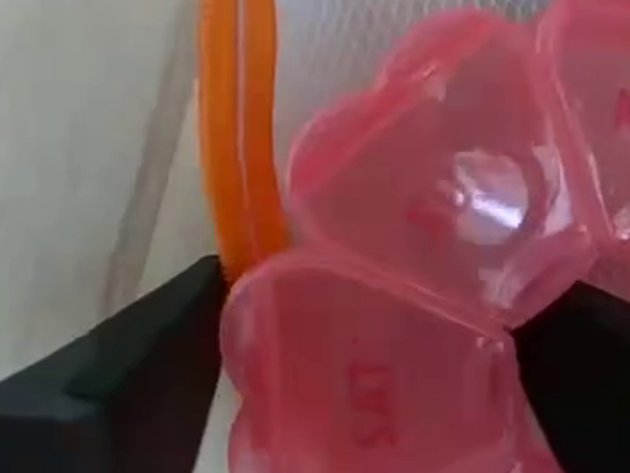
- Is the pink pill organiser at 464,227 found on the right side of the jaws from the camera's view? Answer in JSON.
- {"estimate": true}
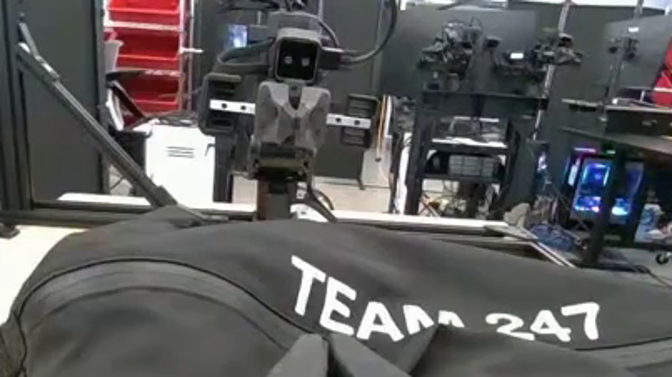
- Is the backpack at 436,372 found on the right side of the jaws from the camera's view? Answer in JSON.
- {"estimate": true}
